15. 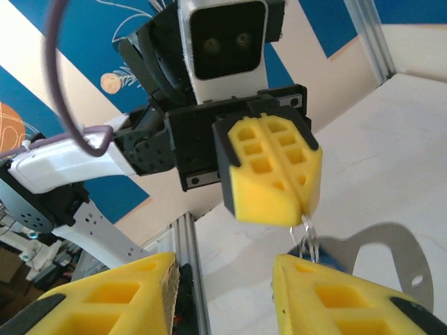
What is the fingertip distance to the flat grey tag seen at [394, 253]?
roughly 44.2 cm
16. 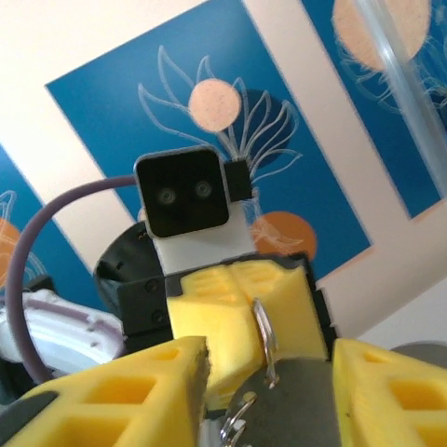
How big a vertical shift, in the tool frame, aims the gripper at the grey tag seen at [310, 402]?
down by 1.2 cm
